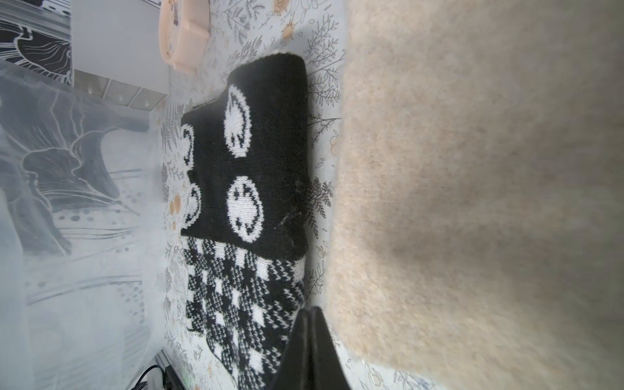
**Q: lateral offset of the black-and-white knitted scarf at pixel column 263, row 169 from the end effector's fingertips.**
left 4.0 cm

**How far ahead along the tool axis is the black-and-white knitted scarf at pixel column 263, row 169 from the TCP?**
11.2 cm

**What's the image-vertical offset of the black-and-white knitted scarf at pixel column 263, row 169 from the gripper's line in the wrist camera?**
up 2.3 cm

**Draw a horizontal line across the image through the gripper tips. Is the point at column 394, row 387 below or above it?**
below

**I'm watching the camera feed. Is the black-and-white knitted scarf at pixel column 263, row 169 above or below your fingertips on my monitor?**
above

